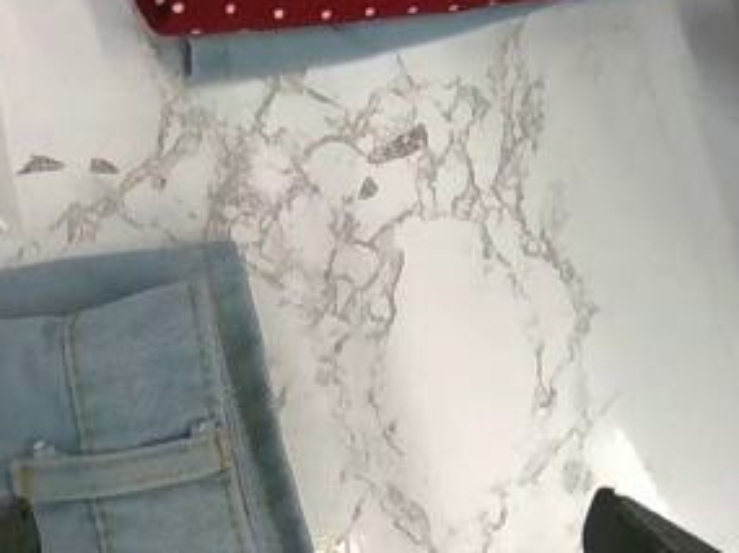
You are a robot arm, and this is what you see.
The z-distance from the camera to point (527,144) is 39.3 centimetres.
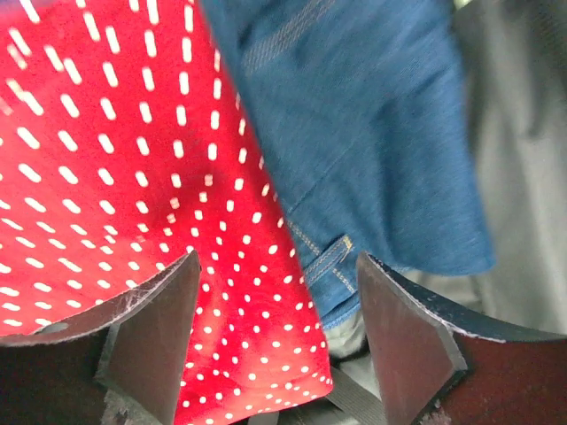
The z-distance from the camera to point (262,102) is 21.1 centimetres.
